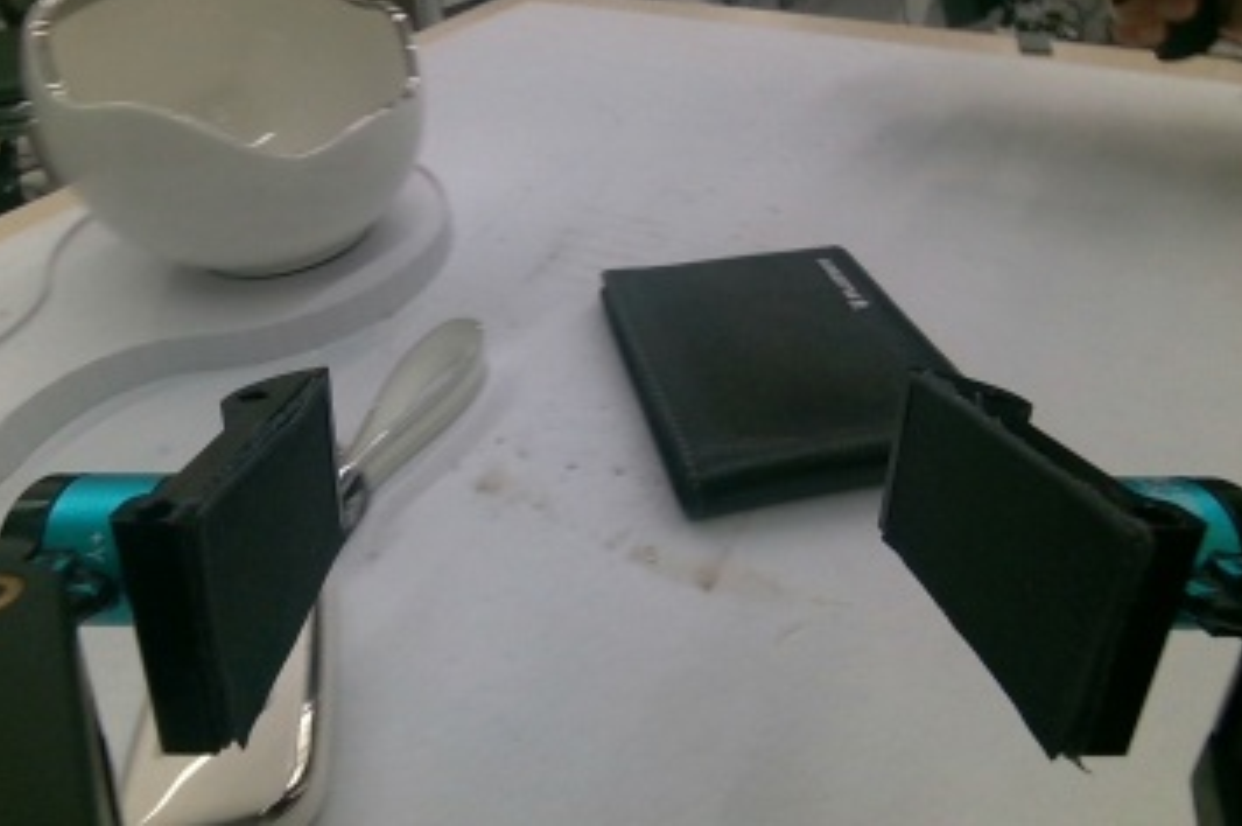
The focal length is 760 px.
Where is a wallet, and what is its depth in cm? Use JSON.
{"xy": [774, 369], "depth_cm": 23.6}
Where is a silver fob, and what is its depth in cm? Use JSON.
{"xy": [281, 764], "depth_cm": 15.2}
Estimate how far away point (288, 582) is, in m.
0.088
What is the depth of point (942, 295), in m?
0.291
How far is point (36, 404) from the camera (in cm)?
24.8
